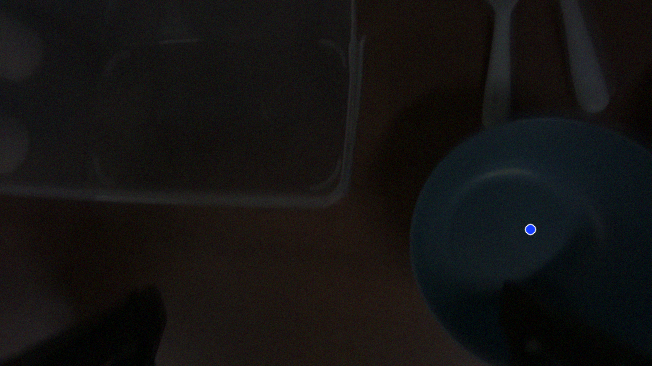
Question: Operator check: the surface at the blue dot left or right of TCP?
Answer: Right.

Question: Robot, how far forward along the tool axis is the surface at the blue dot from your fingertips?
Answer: 154 mm.

